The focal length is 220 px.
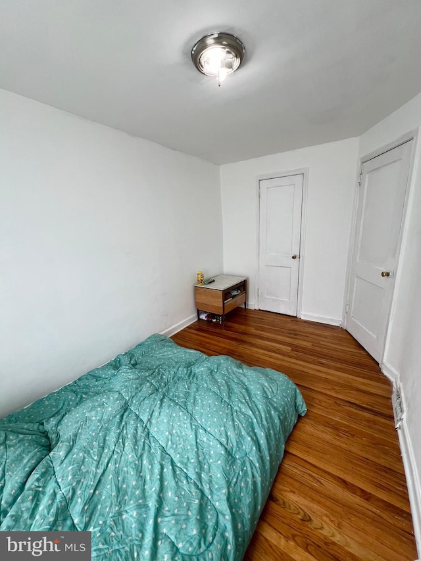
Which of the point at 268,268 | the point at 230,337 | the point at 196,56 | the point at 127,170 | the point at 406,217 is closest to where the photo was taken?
the point at 196,56

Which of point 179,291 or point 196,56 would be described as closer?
point 196,56

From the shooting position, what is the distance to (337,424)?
1602 millimetres

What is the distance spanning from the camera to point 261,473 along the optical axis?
1.12m

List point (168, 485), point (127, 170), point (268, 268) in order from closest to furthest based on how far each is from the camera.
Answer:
point (168, 485) < point (127, 170) < point (268, 268)

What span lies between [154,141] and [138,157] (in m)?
0.31

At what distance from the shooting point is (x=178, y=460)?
1131 mm

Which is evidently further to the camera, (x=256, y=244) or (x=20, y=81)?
(x=256, y=244)

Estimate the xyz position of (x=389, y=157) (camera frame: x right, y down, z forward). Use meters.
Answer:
(1.68, -1.16, 2.10)

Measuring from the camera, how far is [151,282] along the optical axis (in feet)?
8.84

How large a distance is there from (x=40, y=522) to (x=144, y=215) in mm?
2351

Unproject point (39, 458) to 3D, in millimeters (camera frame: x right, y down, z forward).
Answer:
(-833, 870, 1085)

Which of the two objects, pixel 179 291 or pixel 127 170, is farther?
pixel 179 291

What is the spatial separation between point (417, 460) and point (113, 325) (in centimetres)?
246

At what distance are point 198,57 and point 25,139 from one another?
4.40ft

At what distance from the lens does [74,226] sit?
1925 millimetres

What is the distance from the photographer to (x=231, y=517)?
942 millimetres

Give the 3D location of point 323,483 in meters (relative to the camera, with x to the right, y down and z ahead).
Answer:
(0.64, 1.14, 1.25)

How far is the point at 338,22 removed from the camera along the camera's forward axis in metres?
1.08

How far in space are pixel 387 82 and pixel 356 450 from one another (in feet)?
8.16

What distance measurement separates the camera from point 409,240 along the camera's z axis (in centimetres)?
187

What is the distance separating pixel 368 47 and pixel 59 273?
2550 mm

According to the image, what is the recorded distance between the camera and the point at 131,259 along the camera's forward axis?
2.43 m
